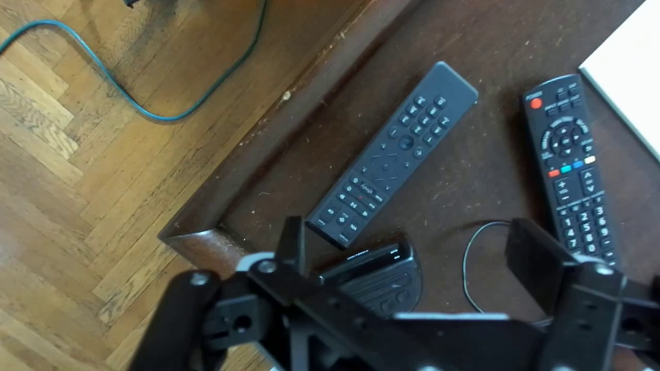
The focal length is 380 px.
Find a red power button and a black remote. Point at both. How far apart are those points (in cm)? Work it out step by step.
Red power button: at (537, 102), depth ~ 30.9 cm
Black remote: at (441, 99), depth ~ 30.4 cm
Difference across the image ~ 8.0 cm
Depth difference = 30.9 - 30.4 = 0.5 cm
Total distance = sqrt(difference across the image**2 + depth difference**2) = sqrt(8.0**2 + 0.5**2) = 8.0 cm
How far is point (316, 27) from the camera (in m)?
0.931
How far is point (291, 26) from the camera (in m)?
0.929
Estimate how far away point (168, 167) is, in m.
1.000
